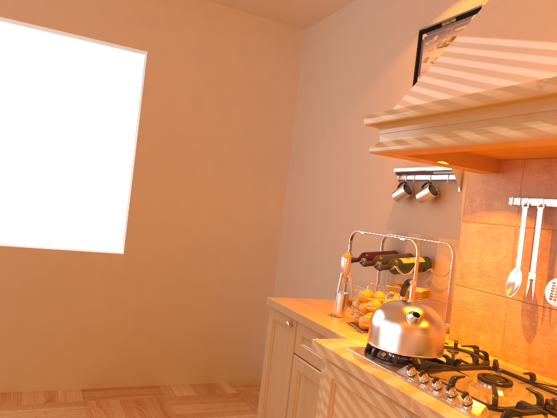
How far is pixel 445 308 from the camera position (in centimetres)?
226

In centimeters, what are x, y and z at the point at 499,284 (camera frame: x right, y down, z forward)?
(80, 27, 183)

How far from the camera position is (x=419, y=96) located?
162 centimetres

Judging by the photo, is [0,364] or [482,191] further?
[0,364]

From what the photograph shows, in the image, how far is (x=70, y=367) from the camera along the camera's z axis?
3253 millimetres

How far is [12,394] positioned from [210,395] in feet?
4.02

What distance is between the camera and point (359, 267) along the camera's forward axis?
288 centimetres

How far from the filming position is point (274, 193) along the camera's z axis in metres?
3.81

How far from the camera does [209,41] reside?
3.54m

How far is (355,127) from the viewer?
3.07 m

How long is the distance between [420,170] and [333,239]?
91 cm

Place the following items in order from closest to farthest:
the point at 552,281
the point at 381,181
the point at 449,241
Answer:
1. the point at 552,281
2. the point at 449,241
3. the point at 381,181

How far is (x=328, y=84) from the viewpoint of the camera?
135 inches

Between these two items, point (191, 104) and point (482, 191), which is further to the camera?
point (191, 104)

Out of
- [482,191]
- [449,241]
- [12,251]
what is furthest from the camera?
[12,251]

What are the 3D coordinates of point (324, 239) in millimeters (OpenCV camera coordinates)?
(299, 195, 3259)

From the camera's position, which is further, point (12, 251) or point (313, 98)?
point (313, 98)

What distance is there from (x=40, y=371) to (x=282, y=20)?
291 centimetres

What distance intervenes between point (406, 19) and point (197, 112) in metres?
1.53

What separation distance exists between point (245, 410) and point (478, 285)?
1.94 metres

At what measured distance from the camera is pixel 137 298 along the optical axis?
134 inches

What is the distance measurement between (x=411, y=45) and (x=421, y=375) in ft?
6.14

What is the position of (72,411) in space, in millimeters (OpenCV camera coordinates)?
(-1206, 1184, 2948)
